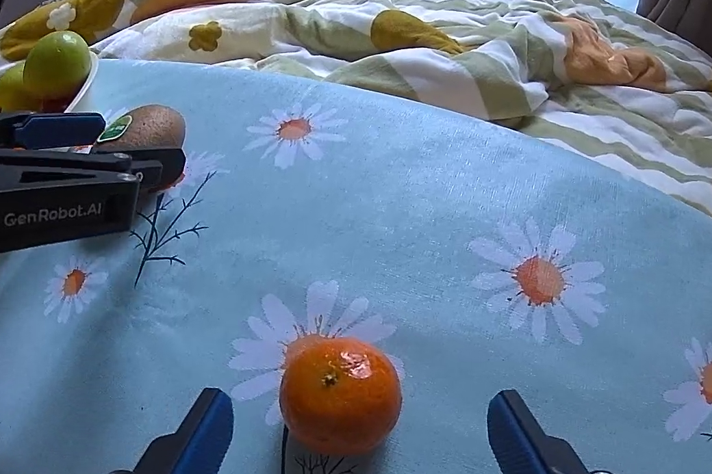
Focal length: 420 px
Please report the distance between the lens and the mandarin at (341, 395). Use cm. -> 11.3
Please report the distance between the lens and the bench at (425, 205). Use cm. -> 18.5
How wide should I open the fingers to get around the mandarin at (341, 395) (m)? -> 0.036
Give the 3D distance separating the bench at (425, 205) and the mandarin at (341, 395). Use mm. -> 104
